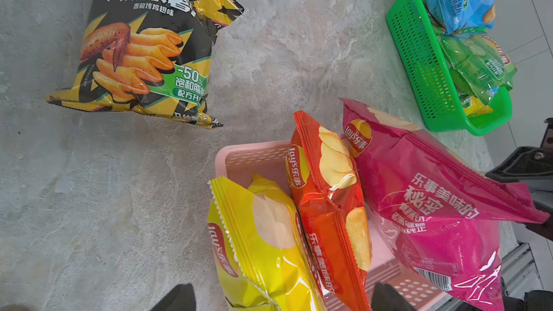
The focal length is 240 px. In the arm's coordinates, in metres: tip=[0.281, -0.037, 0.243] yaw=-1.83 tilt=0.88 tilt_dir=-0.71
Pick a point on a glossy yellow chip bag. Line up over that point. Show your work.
Glossy yellow chip bag: at (259, 266)
Spot straight below the gripper: (236, 271)
Gap right in the image ≈ 0.012 m
Gap up in the image ≈ 0.003 m
Image right, in the arm's axes = (cos(yaw), sin(yaw)) = (cos(-1.83), sin(-1.83)) = (-0.256, -0.967)
Image up, in the arm's axes = (-sin(yaw), cos(yaw)) = (0.967, -0.256)
Move = gap right × image right + gap up × image up = 0.012 × (-0.256, -0.967) + 0.003 × (0.967, -0.256) = (0.000, -0.012) m
Target = tip + move = (0.281, -0.037) + (0.000, -0.012) = (0.281, -0.049) m
Distance to move = √(0.000² + (-0.012)²) = 0.012 m
Lined up to begin with (within 0.02 m)? 0.012 < 0.02, so yes
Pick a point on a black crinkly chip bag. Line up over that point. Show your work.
Black crinkly chip bag: at (145, 42)
Spot straight below the gripper: (236, 271)
Gap right in the image ≈ -0.079 m
Gap up in the image ≈ 0.193 m
Image right, in the arm's axes = (cos(yaw), sin(yaw)) = (cos(-1.83), sin(-1.83)) = (-0.256, -0.967)
Image up, in the arm's axes = (-sin(yaw), cos(yaw)) = (0.967, -0.256)
Move = gap right × image right + gap up × image up = -0.079 × (-0.256, -0.967) + 0.193 × (0.967, -0.256) = (0.207, 0.027) m
Target = tip + move = (0.281, -0.037) + (0.207, 0.027) = (0.488, -0.010) m
Distance to move = √(0.207² + 0.027²) = 0.209 m
Lined up to begin with (within 0.02 m)? 0.209 ≥ 0.02, so no
